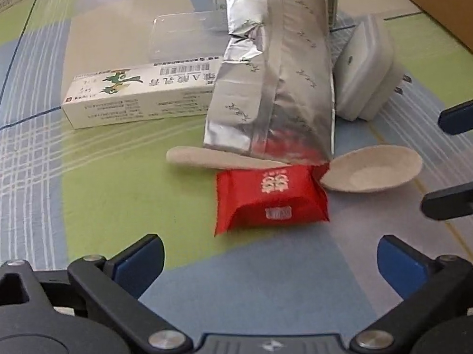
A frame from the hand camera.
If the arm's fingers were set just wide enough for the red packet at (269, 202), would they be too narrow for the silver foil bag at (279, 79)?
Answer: Yes
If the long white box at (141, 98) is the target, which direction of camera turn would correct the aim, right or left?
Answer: Left
